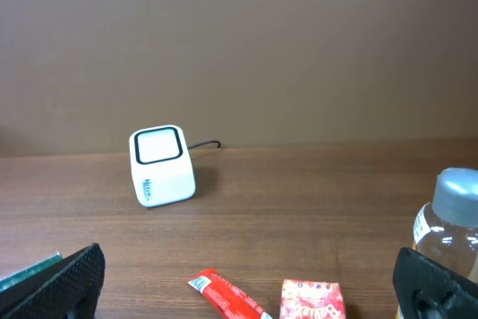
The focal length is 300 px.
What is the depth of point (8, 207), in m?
0.490
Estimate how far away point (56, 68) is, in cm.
59.9
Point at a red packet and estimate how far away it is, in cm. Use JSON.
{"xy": [310, 299], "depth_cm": 26.6}
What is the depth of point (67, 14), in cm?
55.3
